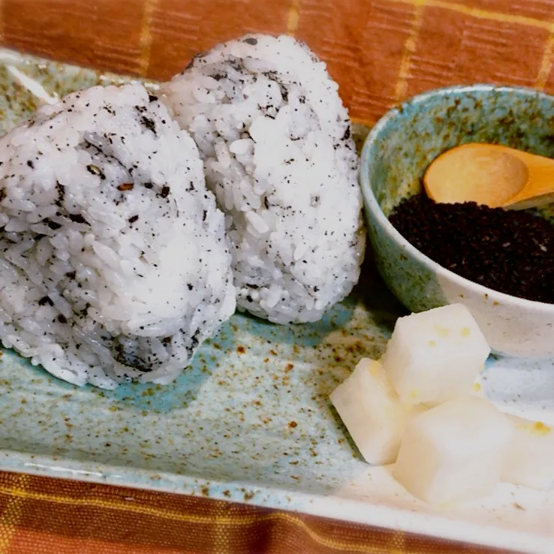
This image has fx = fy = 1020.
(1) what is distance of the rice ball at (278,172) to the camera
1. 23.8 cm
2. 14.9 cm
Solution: 1
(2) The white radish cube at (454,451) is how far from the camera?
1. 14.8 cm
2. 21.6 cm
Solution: 2
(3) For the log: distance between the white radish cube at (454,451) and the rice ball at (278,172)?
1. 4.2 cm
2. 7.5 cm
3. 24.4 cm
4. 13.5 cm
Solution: 2
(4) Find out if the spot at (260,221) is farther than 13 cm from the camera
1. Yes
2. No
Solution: 1
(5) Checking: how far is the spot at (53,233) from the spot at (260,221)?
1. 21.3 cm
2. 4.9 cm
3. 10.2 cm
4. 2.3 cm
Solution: 2
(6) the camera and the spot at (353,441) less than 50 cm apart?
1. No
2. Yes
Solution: 2
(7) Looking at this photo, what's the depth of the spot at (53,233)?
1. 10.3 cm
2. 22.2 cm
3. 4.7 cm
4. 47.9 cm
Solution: 2
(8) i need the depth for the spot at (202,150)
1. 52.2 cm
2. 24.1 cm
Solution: 2
